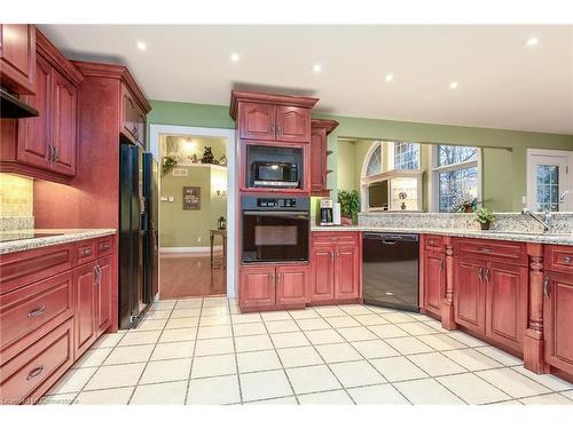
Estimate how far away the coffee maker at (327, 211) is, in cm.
377.7
